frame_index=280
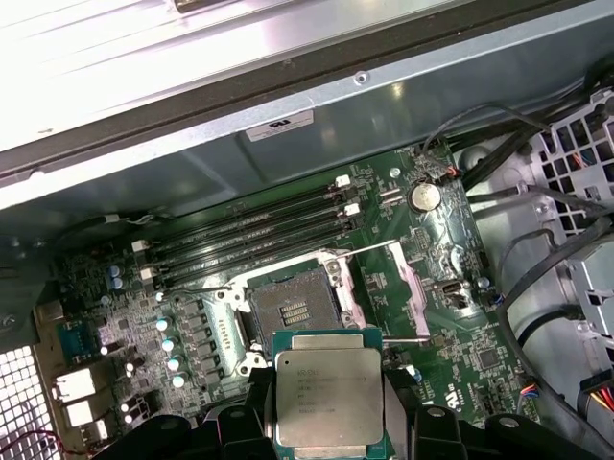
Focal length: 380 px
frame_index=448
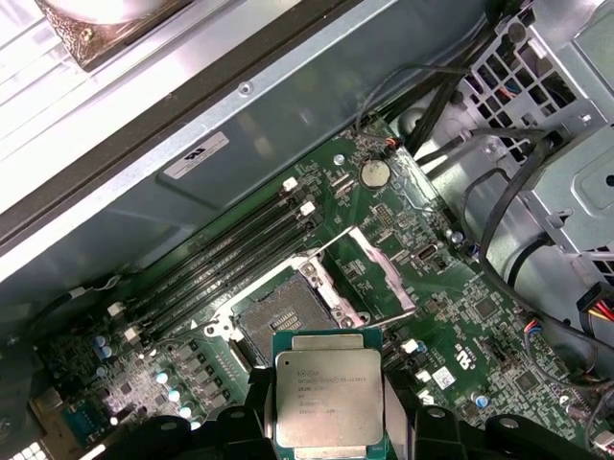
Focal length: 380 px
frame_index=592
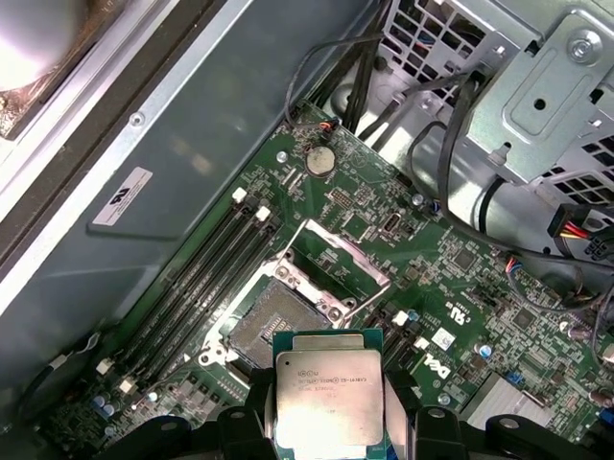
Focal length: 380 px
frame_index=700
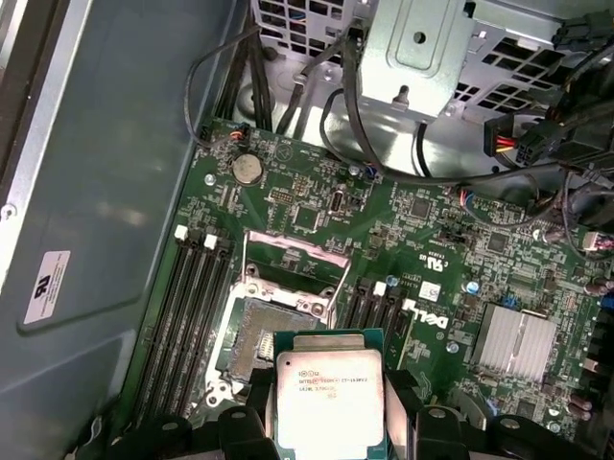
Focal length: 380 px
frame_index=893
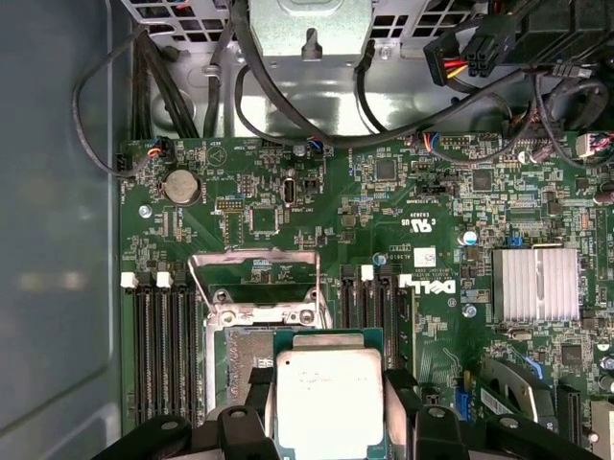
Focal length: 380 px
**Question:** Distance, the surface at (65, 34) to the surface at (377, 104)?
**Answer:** 17.5 cm

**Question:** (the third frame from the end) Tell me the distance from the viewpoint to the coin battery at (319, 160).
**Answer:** 26.6 cm

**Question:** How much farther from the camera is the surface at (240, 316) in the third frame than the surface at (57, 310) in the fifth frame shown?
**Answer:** 9.0 cm

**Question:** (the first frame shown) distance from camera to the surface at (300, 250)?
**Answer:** 27.3 cm

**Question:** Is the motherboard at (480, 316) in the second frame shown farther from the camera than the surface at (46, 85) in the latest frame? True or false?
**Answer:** true

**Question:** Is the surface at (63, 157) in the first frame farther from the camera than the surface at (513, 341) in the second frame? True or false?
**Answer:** false

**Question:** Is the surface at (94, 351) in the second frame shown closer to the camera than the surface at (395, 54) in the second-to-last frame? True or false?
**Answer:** false

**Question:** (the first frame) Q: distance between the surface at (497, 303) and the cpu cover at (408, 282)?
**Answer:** 6.3 cm

